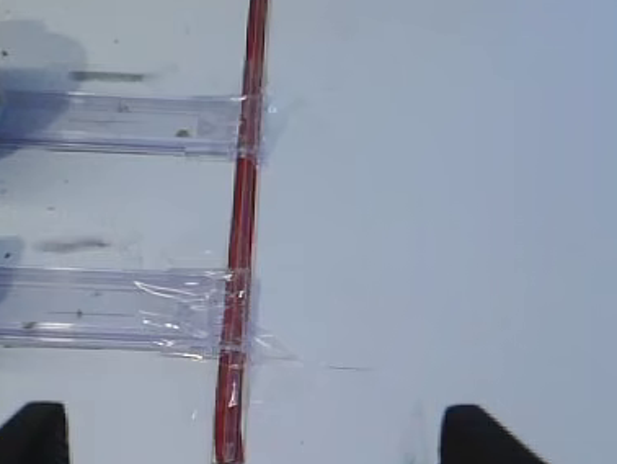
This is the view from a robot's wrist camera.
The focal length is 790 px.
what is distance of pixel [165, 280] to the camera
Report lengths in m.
Estimated at 0.317 meters.
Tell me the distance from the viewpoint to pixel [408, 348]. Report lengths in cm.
Its depth is about 30.9 centimeters.
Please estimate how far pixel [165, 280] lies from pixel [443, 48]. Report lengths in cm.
They're about 19.9 centimeters apart.
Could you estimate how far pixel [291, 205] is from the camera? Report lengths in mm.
Depth: 346 millimeters.
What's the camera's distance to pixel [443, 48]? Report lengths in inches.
Pixel [443, 48] sits about 16.5 inches away.
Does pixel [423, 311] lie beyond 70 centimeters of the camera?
No
